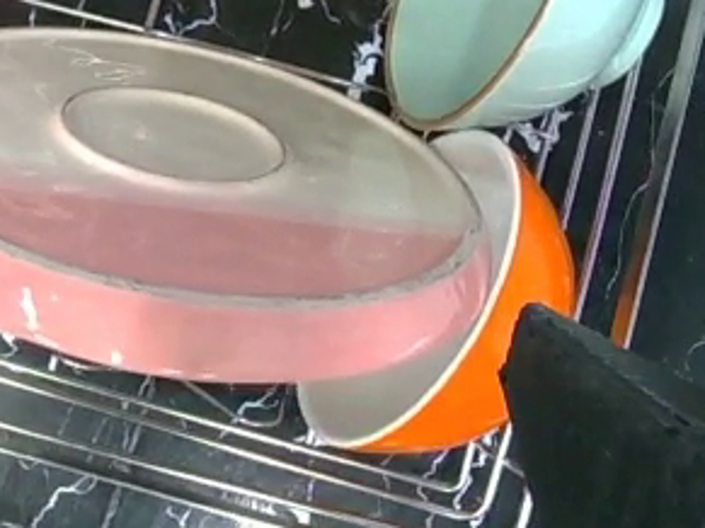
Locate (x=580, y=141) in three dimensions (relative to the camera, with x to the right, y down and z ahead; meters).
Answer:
(0.097, -0.053, 0.421)

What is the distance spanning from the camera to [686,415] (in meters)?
0.10

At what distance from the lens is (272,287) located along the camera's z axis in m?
0.22

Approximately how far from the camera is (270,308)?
21.4 centimetres

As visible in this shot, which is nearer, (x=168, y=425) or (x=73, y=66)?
(x=73, y=66)

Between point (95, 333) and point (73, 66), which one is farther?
point (73, 66)

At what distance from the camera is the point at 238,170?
279 mm

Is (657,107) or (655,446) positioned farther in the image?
(657,107)

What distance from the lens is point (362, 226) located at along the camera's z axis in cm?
26.5

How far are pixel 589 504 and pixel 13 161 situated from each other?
18.4cm

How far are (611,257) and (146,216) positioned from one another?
244 millimetres

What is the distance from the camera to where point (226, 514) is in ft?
1.33

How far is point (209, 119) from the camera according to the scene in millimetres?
307

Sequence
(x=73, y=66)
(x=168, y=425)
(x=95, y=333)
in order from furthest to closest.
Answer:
(x=168, y=425) > (x=73, y=66) > (x=95, y=333)

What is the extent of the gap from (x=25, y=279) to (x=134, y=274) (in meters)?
0.02

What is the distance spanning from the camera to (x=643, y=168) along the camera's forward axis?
42.4 cm

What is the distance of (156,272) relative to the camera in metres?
0.21

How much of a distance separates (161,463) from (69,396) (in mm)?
49

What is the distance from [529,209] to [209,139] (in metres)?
0.10

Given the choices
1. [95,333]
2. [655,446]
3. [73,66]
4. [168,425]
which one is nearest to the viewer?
[655,446]

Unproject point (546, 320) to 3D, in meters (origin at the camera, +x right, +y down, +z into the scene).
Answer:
(0.027, 0.008, 0.138)

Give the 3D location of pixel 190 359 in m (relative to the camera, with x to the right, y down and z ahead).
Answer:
(-0.036, 0.021, 0.208)

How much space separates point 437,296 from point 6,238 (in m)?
0.11
